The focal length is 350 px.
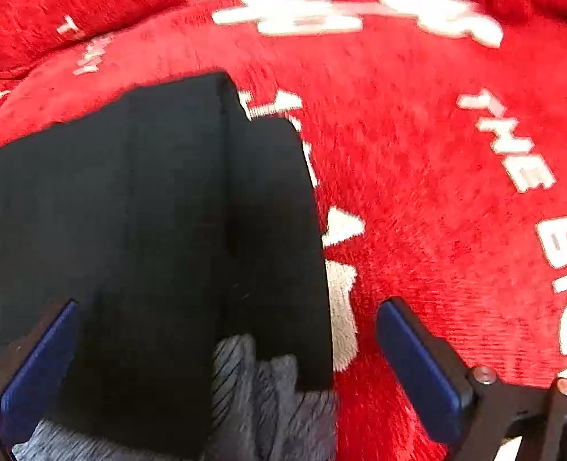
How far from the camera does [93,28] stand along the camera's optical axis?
1.198ft

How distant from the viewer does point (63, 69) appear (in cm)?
33.5

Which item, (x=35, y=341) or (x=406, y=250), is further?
(x=406, y=250)

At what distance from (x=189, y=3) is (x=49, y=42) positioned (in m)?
0.220

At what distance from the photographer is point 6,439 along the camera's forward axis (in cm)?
4.9

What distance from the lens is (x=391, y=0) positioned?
372 mm

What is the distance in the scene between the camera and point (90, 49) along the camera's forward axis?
14.21 inches

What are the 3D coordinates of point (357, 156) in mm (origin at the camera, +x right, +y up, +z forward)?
(47, 45, 212)

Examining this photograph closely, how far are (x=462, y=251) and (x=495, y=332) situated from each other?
4.9 cm

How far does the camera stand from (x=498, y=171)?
0.665ft

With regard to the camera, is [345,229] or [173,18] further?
[173,18]

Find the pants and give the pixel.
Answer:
(125, 246)

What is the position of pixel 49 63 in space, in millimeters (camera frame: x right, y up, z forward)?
(-319, 229, 361)

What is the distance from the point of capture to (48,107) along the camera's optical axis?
0.917 feet

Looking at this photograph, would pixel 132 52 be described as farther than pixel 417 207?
Yes

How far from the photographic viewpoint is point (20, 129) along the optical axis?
268 mm

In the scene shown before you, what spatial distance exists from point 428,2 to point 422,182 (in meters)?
0.335

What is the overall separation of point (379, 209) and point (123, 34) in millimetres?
392
